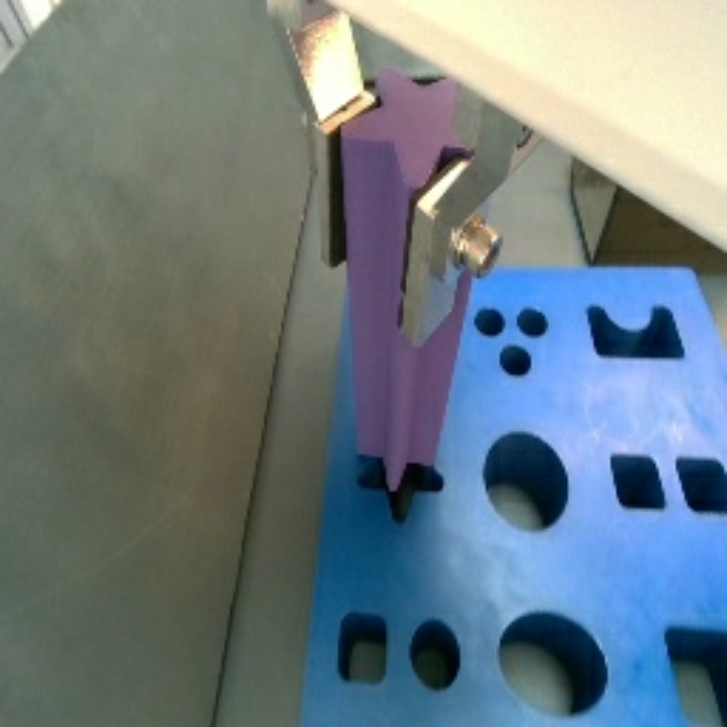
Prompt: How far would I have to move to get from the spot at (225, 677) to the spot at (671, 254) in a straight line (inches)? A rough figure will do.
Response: Best guess: 15 inches.

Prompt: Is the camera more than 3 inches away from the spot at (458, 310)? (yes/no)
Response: Yes.

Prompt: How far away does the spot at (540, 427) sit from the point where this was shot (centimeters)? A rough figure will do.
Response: Approximately 24 centimeters.

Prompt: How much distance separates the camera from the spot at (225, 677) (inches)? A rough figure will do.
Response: About 10 inches.

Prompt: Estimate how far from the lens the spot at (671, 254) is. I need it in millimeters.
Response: About 334 millimeters.

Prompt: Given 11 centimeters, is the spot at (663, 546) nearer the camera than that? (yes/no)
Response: No.

